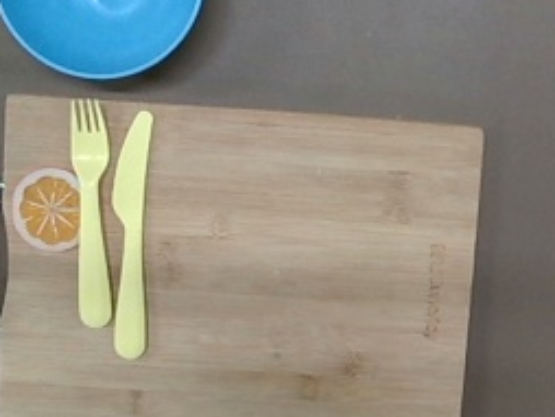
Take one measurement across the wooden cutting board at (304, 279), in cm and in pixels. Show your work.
Actual size ≈ 32.1 cm
Edge pixels: (9, 260), (471, 291)
Apparent size = √((471 - 9)² + (291 - 260)²) = 463 px
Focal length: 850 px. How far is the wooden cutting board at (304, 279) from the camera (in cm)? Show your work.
Depth = focal length · actual size / apparent size = 850 · 32.1 / 463 = 58.9 cm
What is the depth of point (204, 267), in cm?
58.9
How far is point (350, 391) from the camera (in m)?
0.601
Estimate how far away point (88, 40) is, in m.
0.564
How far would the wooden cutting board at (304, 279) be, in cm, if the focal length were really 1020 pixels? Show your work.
Depth = focal length · actual size / apparent size = 1020 · 32.1 / 463 = 70.7 cm
